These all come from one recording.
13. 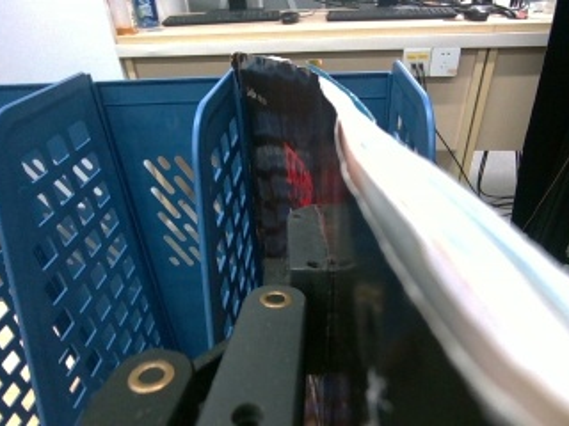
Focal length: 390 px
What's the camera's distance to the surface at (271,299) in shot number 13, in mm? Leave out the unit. 71
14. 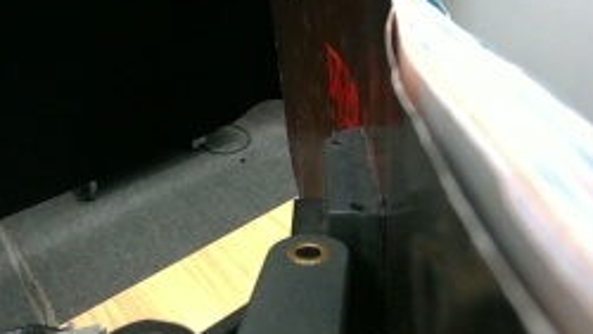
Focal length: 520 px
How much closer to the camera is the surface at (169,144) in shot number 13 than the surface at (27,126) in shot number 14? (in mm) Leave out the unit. 1107
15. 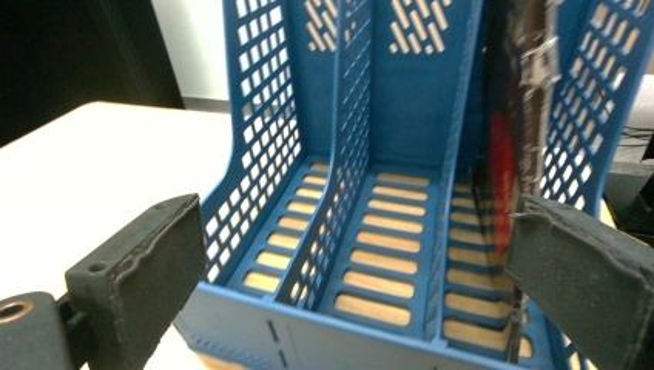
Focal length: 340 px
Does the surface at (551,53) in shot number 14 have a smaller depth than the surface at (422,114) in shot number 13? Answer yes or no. no
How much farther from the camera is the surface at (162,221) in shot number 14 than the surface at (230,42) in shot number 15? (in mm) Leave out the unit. 1315
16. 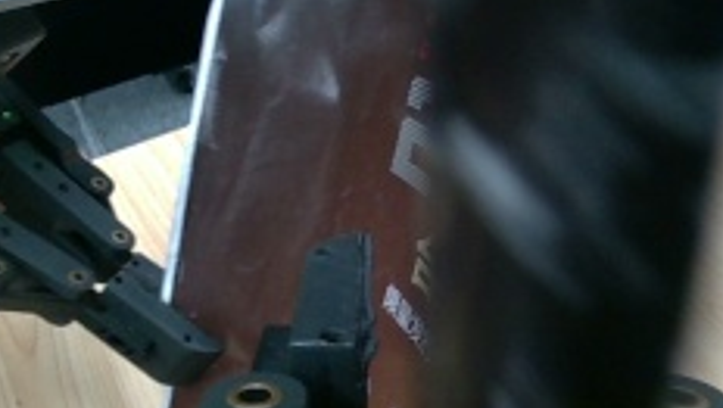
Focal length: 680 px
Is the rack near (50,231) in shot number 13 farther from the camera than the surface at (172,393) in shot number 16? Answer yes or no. no
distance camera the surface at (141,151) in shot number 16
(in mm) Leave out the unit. 443
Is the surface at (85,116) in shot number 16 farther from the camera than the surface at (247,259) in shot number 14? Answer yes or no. yes
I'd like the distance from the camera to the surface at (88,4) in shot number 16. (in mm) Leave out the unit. 1296
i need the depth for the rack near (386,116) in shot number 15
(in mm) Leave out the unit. 355
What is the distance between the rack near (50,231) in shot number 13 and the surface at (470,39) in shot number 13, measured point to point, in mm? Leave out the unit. 1297
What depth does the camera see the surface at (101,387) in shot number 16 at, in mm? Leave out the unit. 302
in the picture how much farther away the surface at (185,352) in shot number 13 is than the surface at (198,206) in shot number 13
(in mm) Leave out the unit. 190
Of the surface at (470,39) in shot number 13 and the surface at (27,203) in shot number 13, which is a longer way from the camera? surface at (470,39) in shot number 13
